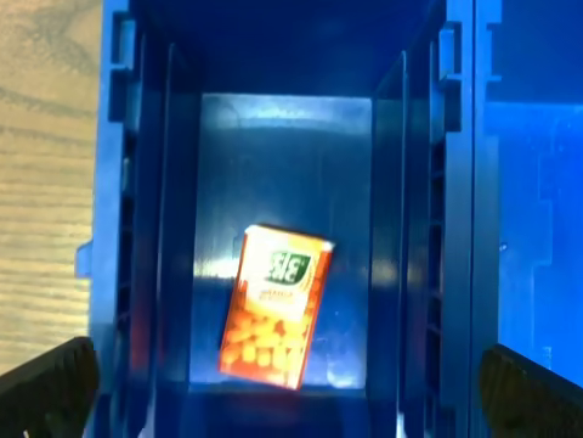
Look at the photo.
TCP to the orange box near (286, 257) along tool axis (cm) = 7
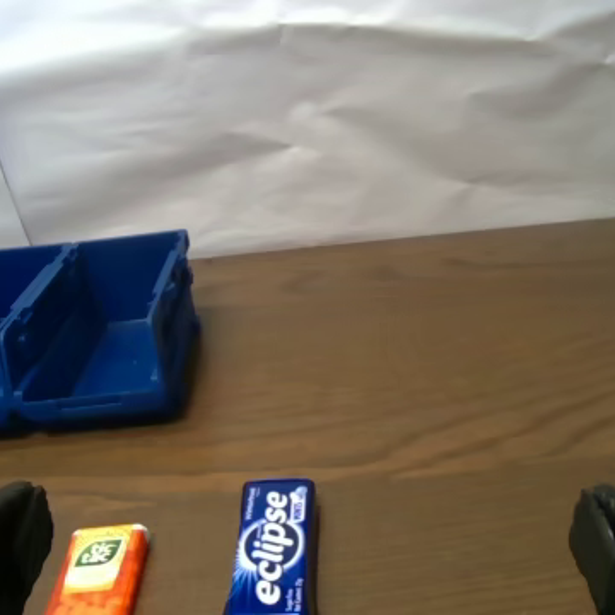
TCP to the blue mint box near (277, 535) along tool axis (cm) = 11
